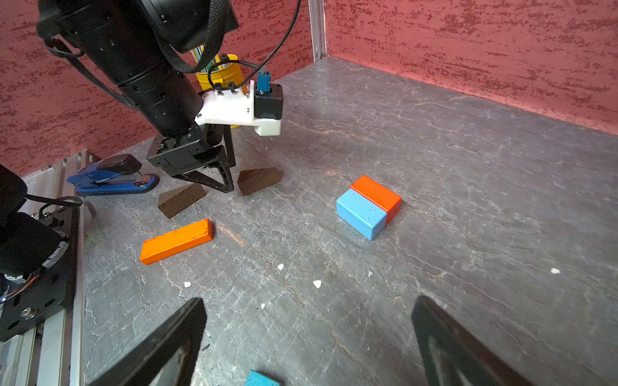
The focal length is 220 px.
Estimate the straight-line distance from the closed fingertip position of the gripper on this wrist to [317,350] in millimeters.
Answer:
142

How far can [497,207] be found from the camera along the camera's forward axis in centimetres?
27.3

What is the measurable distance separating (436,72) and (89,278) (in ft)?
2.395

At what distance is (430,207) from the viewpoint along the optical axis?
0.286 metres

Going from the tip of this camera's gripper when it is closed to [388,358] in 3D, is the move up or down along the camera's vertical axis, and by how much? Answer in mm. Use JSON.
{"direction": "down", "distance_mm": 91}

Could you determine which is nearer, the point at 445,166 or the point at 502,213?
the point at 502,213

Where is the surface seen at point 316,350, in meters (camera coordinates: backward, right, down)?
(-0.204, 0.010, 0.142)

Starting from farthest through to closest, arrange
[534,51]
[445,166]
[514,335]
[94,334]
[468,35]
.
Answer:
[468,35]
[534,51]
[445,166]
[94,334]
[514,335]

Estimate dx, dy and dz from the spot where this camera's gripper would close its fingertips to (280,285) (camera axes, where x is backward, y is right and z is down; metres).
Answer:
(-0.153, -0.029, 0.052)

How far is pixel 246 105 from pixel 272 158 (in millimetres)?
173

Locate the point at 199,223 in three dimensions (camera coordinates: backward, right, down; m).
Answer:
(-0.305, -0.149, 0.045)

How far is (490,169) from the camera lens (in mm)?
315

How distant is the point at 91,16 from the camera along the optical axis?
156 millimetres

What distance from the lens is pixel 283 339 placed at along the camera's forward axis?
0.213 meters

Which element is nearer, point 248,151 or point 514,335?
point 514,335

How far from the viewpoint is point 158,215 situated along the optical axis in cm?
34.8

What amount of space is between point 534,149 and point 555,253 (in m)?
0.175

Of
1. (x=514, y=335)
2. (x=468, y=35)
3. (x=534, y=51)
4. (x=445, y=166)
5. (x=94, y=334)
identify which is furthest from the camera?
(x=468, y=35)

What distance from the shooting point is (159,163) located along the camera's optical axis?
0.225m

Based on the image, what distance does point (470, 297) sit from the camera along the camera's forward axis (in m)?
0.214

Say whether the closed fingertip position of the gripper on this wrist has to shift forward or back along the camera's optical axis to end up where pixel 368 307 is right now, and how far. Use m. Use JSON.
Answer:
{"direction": "forward", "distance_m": 0.126}

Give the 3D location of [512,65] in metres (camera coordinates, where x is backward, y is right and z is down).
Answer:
(-0.396, 0.380, -0.211)

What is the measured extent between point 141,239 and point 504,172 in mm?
534

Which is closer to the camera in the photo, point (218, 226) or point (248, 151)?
point (218, 226)

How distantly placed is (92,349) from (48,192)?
1.232ft

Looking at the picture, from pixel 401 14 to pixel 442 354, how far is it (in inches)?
24.91

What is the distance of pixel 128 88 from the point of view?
191 millimetres
